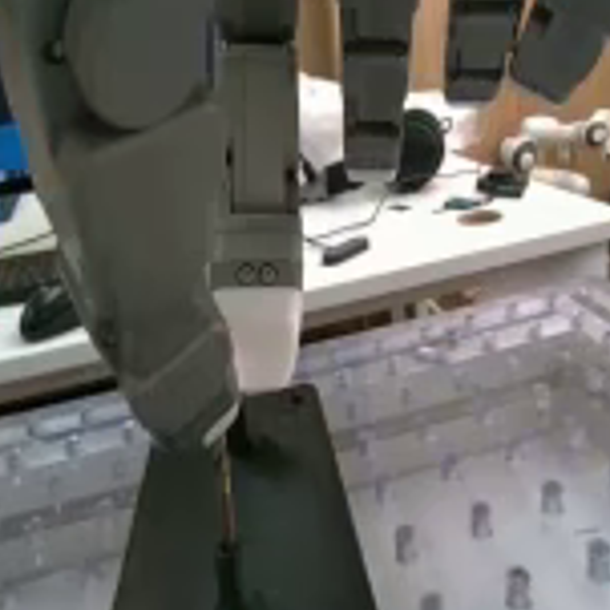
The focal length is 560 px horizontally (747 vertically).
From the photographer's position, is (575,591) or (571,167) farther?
(571,167)

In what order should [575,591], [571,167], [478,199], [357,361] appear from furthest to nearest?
[571,167]
[478,199]
[357,361]
[575,591]

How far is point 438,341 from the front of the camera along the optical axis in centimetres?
27.7

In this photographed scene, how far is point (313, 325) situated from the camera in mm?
604

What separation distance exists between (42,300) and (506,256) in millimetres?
493

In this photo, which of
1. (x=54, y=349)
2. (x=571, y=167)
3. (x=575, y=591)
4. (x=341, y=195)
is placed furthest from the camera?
(x=571, y=167)

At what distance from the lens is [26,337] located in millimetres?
576

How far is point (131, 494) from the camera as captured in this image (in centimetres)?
21.7

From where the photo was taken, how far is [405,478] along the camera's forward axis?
19.4 cm

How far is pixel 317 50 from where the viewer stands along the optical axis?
95.17 inches

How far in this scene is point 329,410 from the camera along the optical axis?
0.24 metres

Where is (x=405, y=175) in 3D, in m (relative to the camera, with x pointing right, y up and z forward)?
(0.160, 0.154, 0.858)

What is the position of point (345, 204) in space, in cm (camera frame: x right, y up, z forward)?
(6.4, 12.0, 86.2)

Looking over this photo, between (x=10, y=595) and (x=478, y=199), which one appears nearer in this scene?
(x=10, y=595)

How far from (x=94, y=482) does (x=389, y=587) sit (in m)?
0.13

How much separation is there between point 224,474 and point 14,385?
0.49 meters

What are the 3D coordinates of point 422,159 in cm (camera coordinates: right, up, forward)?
(18.4, 17.2, 84.8)

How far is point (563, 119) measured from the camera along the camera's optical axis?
258.4 centimetres

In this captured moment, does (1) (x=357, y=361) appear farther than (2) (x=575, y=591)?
Yes

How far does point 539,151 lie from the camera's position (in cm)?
233.0

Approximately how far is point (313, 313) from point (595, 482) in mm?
426

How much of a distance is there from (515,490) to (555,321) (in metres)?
0.12

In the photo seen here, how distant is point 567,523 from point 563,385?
0.240 ft
